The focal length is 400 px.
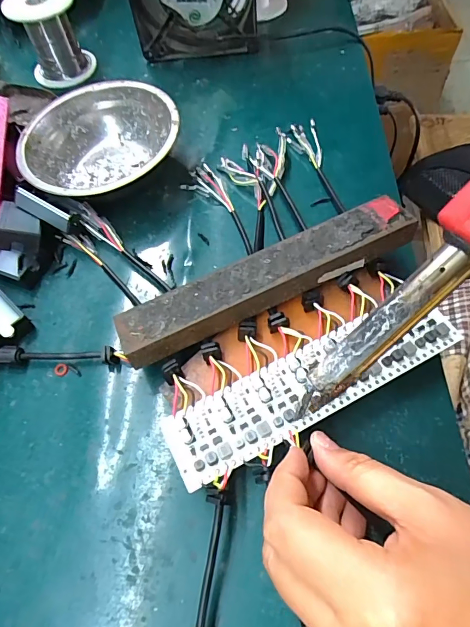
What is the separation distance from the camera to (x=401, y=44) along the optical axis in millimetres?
923

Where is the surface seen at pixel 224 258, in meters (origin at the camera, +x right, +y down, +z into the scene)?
(-0.008, -0.041, 0.297)

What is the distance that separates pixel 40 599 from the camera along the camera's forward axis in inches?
7.87

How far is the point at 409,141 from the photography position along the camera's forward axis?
736 mm

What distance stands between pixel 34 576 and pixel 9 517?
3.5cm

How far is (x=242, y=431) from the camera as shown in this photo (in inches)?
8.40

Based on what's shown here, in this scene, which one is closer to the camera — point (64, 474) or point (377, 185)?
point (64, 474)

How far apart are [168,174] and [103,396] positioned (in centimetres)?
19.4

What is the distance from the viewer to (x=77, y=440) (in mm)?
239

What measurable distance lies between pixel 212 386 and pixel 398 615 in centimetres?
13.7

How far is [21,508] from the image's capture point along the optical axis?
22.2 cm

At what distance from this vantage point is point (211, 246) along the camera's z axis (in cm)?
30.2

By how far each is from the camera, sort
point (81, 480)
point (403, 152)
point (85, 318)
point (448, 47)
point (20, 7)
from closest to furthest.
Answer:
point (81, 480)
point (85, 318)
point (20, 7)
point (403, 152)
point (448, 47)

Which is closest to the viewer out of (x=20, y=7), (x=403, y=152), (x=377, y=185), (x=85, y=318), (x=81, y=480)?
(x=81, y=480)

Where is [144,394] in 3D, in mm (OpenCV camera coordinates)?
(-57, 51, 249)

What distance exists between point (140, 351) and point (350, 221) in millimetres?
151

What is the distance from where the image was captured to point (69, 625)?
194 mm

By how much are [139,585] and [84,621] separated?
3.0 centimetres

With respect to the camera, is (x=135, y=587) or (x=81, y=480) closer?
(x=135, y=587)

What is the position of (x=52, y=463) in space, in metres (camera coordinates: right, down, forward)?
(-0.107, 0.088, 0.233)

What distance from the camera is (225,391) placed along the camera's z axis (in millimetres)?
226

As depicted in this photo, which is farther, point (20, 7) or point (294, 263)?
point (20, 7)

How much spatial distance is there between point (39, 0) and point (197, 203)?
270mm
